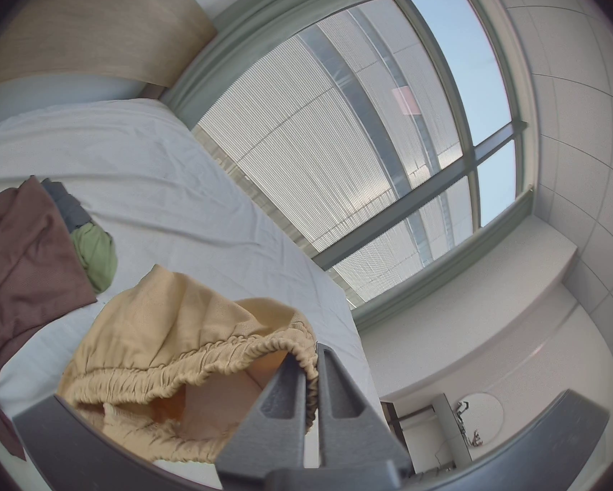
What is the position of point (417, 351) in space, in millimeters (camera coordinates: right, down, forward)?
(1126, 1068, 1555)

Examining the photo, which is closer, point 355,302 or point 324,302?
point 324,302

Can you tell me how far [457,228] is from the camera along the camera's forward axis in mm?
1620

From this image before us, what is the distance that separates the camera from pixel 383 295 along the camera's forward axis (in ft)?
5.848

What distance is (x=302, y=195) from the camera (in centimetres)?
128.4

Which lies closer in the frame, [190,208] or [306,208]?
[190,208]

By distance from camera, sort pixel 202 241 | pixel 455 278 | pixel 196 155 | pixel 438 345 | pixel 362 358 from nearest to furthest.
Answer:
pixel 202 241
pixel 196 155
pixel 362 358
pixel 438 345
pixel 455 278

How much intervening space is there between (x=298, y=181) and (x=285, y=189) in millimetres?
105

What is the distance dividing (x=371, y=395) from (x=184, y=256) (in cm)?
116.3

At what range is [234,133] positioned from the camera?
97.7cm

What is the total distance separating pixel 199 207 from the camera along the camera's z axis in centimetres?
60.4

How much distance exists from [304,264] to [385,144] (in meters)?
1.014

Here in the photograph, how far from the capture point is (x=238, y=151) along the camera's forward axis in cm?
103.3

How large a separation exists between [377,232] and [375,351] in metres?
1.344

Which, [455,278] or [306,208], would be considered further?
[455,278]

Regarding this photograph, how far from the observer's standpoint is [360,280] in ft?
5.690

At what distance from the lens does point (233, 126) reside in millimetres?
950

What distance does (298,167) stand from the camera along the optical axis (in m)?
1.167

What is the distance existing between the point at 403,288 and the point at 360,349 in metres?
0.878

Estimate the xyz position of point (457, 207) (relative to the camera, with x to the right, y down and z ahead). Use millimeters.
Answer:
(1473, -377, 1488)

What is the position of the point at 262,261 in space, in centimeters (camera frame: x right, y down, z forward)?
(-18.9, 6.7, 78.6)

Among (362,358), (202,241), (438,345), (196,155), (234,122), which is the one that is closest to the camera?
(202,241)

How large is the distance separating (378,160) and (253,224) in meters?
0.979
